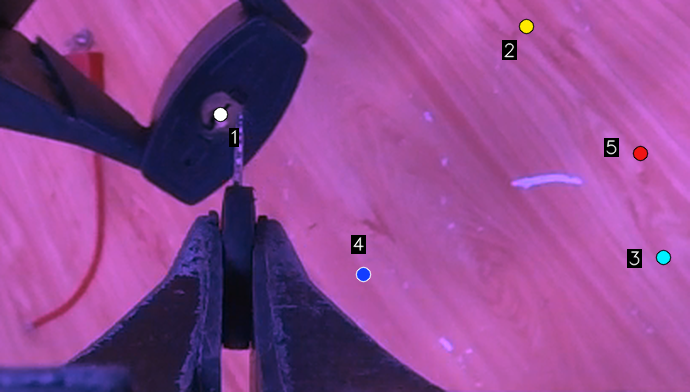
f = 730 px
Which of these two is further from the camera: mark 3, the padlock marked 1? mark 3
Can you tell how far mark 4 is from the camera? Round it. approximately 45 centimetres
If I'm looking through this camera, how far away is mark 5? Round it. approximately 36 centimetres
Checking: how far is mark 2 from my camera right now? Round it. approximately 38 centimetres
